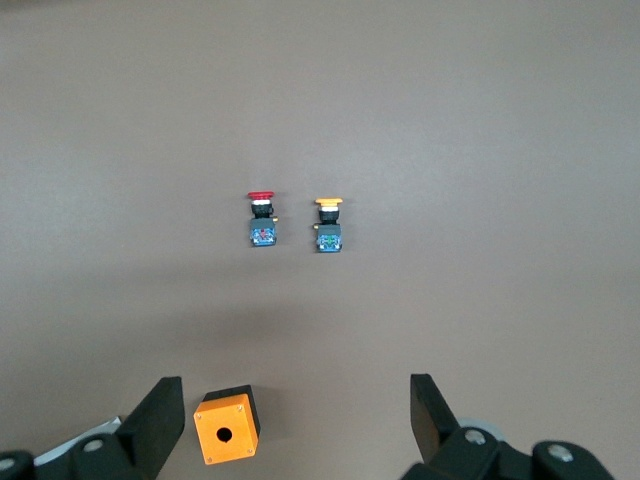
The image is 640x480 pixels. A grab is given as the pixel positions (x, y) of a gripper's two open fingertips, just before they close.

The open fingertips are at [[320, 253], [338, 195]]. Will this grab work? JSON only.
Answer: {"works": true}

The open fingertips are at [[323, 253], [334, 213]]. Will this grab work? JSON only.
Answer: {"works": false, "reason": "finger_hits_object"}

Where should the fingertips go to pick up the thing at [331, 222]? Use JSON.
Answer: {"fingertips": [[311, 226], [346, 225]]}

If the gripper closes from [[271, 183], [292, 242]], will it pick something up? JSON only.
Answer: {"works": false, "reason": "slips"}

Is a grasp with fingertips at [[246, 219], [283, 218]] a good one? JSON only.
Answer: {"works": true}

